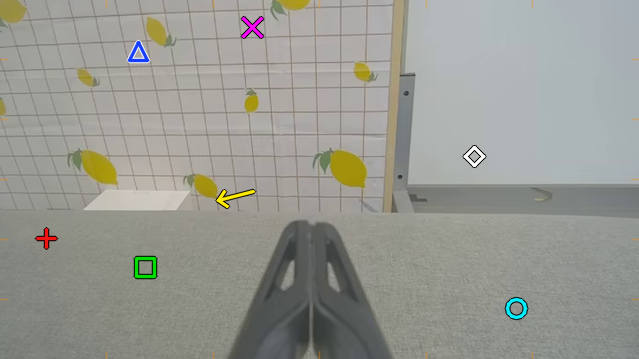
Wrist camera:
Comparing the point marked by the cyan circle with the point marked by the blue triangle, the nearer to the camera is the point marked by the cyan circle.
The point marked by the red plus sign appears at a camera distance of 43.7 cm.
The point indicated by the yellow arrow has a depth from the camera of 103.2 cm.
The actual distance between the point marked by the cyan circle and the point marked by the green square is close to 30.6 cm.
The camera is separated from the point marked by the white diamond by 111.9 cm.
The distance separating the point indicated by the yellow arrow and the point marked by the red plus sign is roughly 59.7 cm.
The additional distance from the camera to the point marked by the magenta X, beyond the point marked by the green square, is 48.3 cm.
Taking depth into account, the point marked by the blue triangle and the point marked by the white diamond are 81.9 cm apart.
